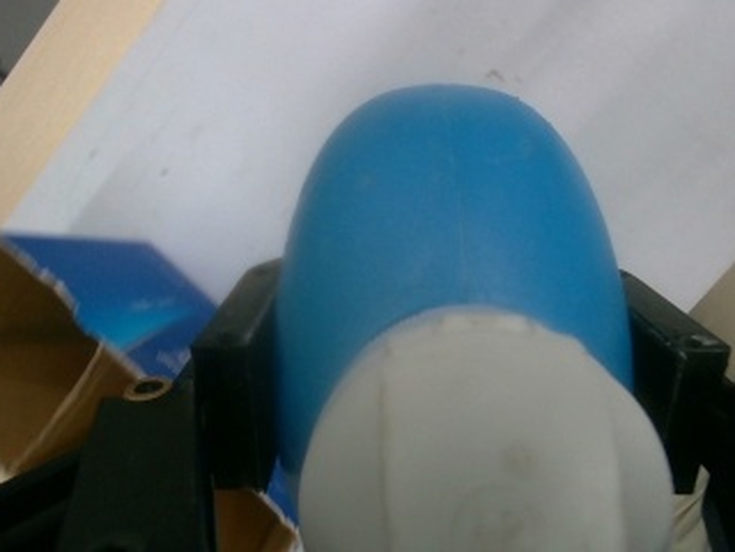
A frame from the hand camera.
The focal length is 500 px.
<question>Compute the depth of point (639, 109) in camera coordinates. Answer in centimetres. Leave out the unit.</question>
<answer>38.7</answer>
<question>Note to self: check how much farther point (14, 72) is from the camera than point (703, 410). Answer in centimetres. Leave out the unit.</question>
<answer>40.0</answer>
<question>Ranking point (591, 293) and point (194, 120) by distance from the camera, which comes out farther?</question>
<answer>point (194, 120)</answer>
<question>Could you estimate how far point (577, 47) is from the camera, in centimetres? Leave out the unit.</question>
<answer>39.0</answer>
